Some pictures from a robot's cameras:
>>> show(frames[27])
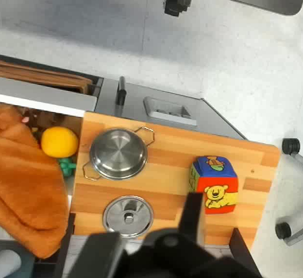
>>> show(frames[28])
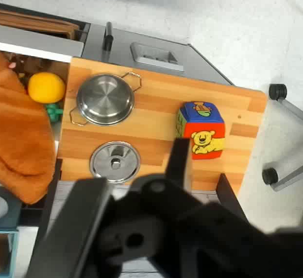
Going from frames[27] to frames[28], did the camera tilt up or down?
Down.
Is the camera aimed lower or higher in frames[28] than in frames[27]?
Lower.
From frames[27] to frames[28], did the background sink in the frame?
No.
